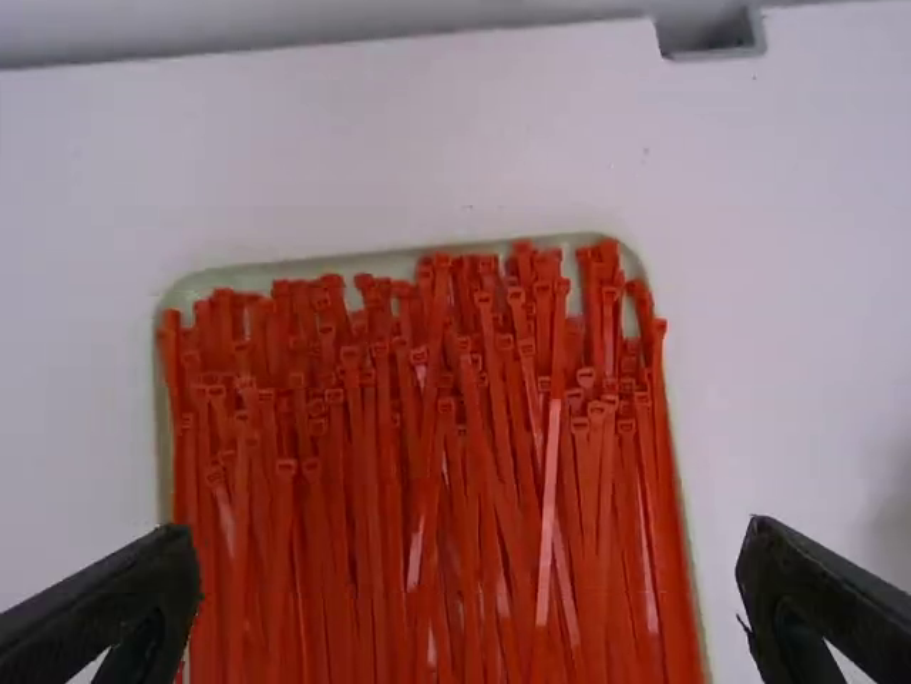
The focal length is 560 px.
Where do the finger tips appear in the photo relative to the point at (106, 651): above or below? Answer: above
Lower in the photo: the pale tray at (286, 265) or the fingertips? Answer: the fingertips
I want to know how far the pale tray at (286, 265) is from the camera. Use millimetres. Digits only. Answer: 295
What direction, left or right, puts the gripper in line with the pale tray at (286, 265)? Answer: left
